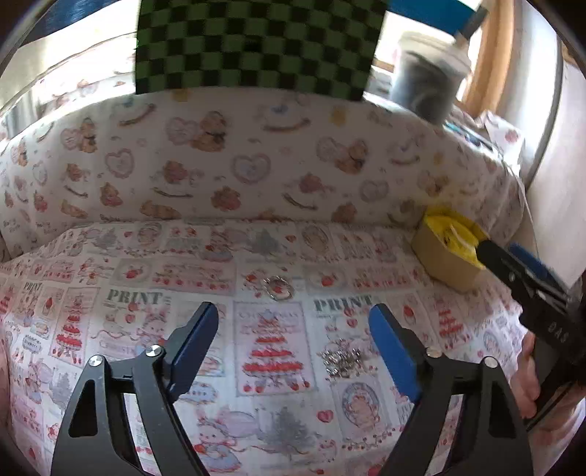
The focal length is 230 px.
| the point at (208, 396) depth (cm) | 11 |
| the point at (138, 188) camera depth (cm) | 18 |
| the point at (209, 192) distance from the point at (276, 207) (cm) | 7 |
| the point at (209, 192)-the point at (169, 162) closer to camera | point at (169, 162) |
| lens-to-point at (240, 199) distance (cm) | 21 |
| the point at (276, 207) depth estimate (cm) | 23 |
